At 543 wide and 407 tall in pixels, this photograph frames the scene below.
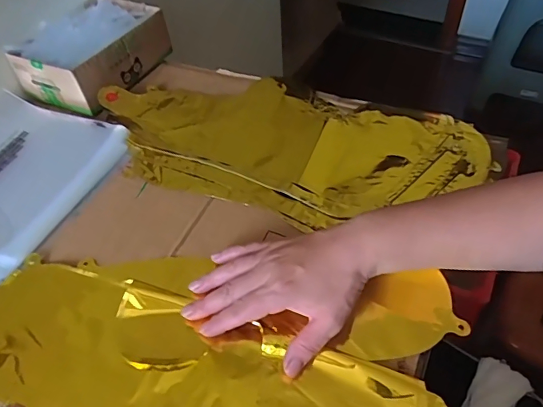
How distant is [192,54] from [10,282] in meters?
1.02

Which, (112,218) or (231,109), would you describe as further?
(231,109)

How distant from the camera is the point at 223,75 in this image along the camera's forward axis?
0.67 meters

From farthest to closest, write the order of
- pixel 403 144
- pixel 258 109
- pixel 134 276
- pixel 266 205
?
pixel 258 109
pixel 403 144
pixel 266 205
pixel 134 276

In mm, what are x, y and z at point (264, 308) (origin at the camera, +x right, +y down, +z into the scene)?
(-5, 85, 373)

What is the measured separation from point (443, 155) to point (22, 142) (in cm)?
51.8

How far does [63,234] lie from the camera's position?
1.586 feet

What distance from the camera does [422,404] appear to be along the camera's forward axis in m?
0.36

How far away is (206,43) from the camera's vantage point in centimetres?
132.2

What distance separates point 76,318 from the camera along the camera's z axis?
41.5cm

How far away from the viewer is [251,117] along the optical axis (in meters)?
0.60

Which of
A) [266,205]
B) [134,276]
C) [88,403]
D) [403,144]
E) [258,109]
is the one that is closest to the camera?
[88,403]

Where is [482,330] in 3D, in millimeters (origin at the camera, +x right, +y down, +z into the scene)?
(356, 214, 766)

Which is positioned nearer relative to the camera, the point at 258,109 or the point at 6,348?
the point at 6,348

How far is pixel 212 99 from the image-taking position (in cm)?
62.7

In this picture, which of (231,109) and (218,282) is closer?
(218,282)

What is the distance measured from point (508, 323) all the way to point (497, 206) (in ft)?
1.61

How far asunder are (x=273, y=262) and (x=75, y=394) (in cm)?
19.2

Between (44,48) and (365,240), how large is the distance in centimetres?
49.9

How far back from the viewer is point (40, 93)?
24.88 inches

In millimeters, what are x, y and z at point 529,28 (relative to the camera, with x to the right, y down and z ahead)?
(1058, -719, 1818)

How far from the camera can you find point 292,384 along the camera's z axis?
37.1 cm

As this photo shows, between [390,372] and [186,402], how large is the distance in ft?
0.54
